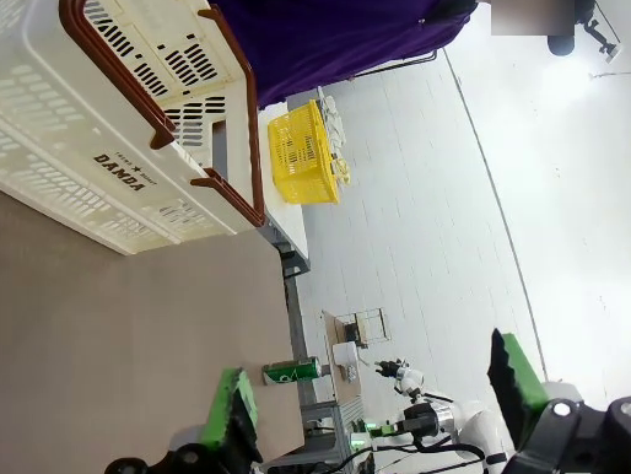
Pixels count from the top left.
Which has more distance from the camera: pixel 226,187 or pixel 23,6? pixel 226,187
Which has more distance from the camera: the basket near 89,93 or the can near 291,370? the can
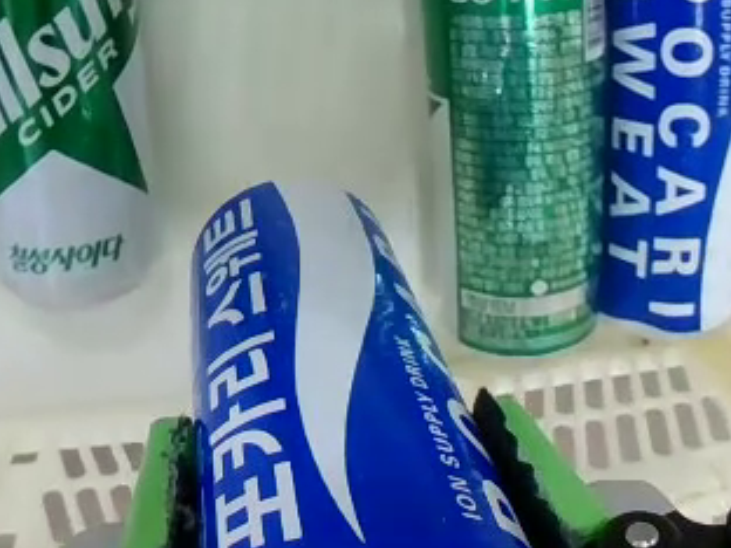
Which has more distance from the camera: the green star-printed can near 45,59 or pixel 277,368? the green star-printed can near 45,59
Which has more distance from the camera: pixel 186,3 or pixel 216,528? pixel 186,3
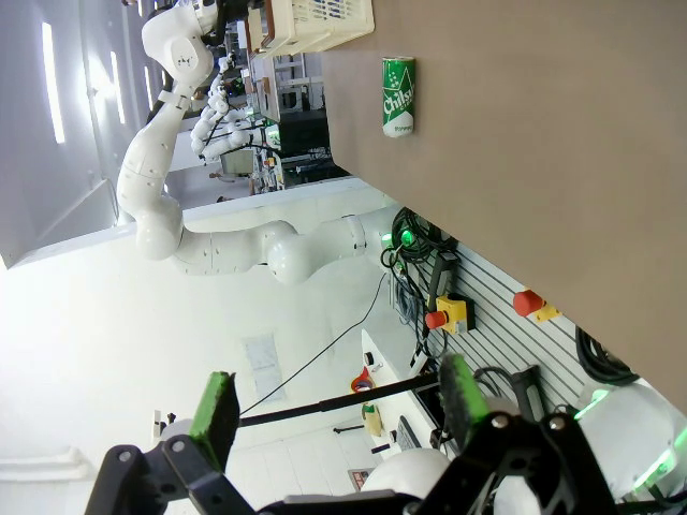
Which has more distance from the camera: the green can near 397,96 or pixel 114,258? pixel 114,258
Which has more distance from the camera: pixel 443,71 or pixel 294,356? pixel 294,356
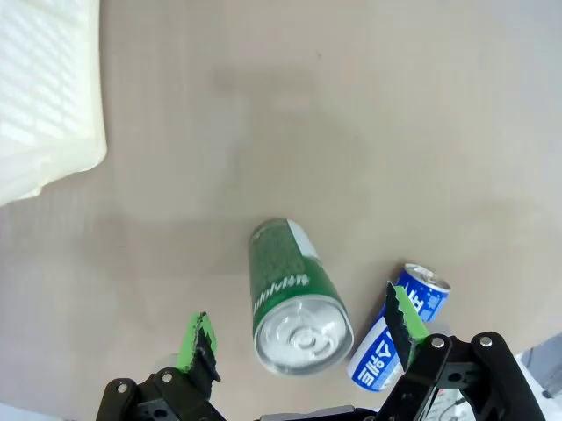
Which has more distance from the camera: the blue can near 375,356 or the green can near 294,303? the blue can
Which has more distance from the camera: pixel 264,67 or pixel 326,284? pixel 264,67
